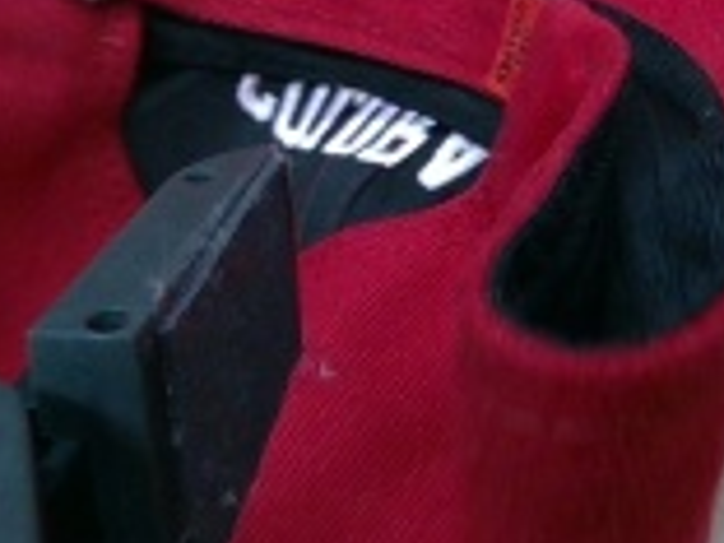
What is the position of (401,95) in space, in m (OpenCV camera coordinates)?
(0.008, -0.033, 0.189)

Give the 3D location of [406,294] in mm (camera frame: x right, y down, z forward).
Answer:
(8, 4, 167)

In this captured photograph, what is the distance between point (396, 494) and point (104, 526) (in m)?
0.078

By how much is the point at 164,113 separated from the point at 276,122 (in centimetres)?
2.2

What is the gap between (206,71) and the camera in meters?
0.200

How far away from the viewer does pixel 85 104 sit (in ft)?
0.628

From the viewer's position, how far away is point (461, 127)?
0.184 metres

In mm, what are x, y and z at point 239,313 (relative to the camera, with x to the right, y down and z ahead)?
(-10, 3, 90)

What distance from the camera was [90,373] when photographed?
72 mm

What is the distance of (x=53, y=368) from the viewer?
0.073 meters

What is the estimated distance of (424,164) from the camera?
184mm

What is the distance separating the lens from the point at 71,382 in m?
0.073

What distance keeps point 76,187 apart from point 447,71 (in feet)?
0.233

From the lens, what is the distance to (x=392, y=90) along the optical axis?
190mm

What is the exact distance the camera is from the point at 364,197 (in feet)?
0.605
